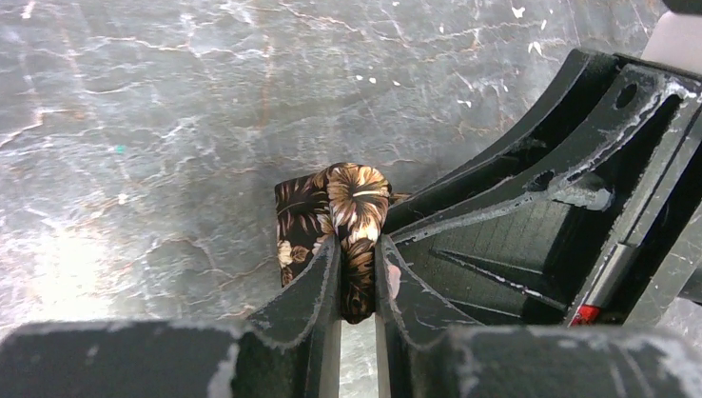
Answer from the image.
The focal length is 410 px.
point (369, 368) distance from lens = 19cm
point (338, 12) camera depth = 20cm
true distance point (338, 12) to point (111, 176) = 12cm
